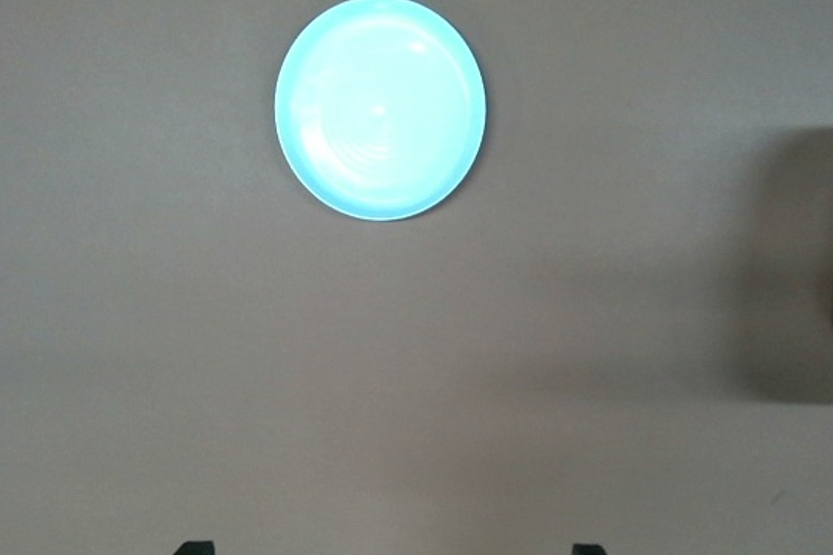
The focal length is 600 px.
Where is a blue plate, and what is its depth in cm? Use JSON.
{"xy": [379, 98], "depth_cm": 53.2}
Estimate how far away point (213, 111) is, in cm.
54.5
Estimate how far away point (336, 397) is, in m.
0.608
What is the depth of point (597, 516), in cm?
63.0
